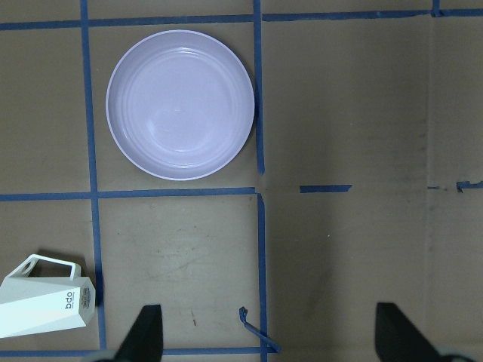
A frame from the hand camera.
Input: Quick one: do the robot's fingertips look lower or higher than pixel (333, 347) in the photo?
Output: higher
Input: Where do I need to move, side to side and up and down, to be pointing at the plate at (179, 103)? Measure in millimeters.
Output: 102 to the left; 132 up
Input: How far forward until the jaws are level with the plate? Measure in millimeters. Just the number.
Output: 344
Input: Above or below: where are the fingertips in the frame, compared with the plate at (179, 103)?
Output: below
